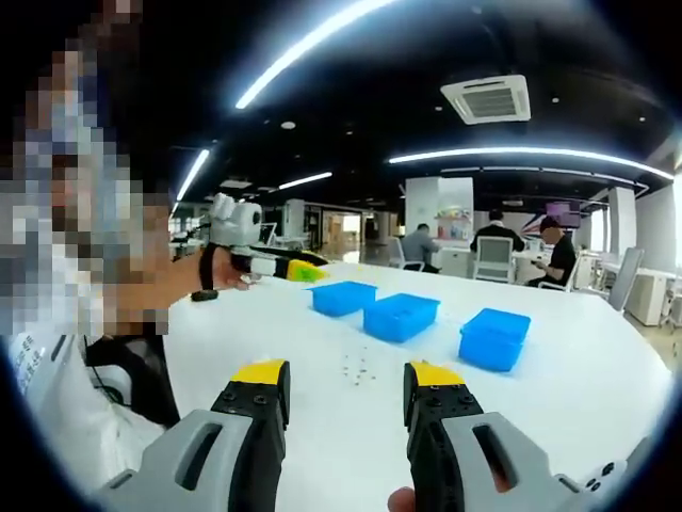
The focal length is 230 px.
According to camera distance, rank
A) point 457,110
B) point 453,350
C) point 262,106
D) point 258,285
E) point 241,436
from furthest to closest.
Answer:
point 262,106 → point 457,110 → point 258,285 → point 453,350 → point 241,436

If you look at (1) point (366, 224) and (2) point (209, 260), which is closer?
(2) point (209, 260)

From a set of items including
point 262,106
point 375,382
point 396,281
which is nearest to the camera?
point 375,382

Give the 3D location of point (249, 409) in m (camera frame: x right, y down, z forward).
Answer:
(-0.034, 0.054, 0.062)

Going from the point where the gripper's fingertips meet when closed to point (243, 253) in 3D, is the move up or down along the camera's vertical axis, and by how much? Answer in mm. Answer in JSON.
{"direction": "up", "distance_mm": 62}

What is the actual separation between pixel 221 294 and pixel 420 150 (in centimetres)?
387.9

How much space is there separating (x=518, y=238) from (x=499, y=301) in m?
2.07

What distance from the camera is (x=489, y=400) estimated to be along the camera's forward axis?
0.735ft

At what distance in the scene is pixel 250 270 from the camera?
29.2cm

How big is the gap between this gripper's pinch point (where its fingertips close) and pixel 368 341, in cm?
33.8

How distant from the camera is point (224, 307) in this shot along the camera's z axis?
23.45 inches

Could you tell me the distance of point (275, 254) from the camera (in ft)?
1.05

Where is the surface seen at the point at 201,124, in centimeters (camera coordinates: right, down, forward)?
(-217.3, -203.3, 247.7)

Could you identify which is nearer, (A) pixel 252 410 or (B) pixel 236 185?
(A) pixel 252 410

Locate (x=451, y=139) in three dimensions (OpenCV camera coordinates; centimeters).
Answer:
(165.6, -184.5, 288.2)

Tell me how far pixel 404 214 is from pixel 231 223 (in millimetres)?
4695

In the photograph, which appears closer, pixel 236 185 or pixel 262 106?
pixel 262 106

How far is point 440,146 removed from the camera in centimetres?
320.8

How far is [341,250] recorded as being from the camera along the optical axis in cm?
490.6

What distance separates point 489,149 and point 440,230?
1791mm

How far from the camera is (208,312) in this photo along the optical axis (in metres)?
0.54

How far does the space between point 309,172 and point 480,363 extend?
514.3 centimetres

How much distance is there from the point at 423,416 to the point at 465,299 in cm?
77.2

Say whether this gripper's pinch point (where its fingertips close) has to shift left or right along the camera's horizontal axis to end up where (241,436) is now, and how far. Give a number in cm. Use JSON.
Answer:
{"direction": "left", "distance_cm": 4.2}

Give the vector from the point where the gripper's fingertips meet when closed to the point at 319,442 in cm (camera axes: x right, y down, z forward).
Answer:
(-4.0, 14.9, 6.0)

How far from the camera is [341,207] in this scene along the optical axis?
16.026ft

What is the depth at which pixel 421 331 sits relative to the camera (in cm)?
48.5
